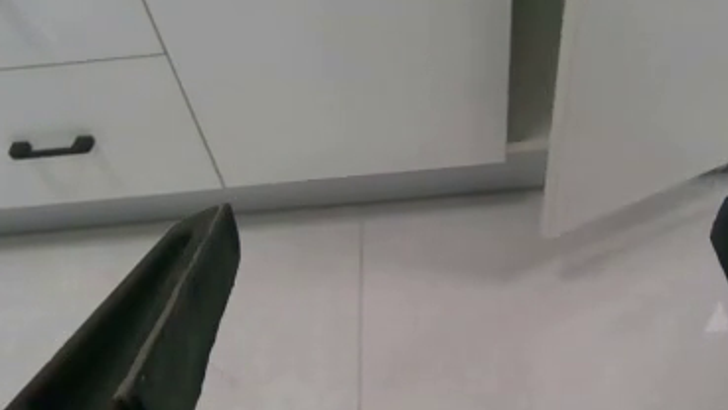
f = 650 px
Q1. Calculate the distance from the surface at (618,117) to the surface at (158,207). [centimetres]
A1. Straight-line distance, the surface at (618,117) to the surface at (158,207): 67.9 centimetres.

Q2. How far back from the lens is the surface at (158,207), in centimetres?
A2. Relative to the camera, the surface at (158,207) sits at a depth of 101.3 centimetres.

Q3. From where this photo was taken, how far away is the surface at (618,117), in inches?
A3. In this image, the depth of the surface at (618,117) is roughly 26.9 inches.

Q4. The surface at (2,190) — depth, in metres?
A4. The depth of the surface at (2,190) is 0.929 metres.

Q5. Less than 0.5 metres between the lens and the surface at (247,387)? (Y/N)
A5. N

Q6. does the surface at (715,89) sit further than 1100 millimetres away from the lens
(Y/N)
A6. N

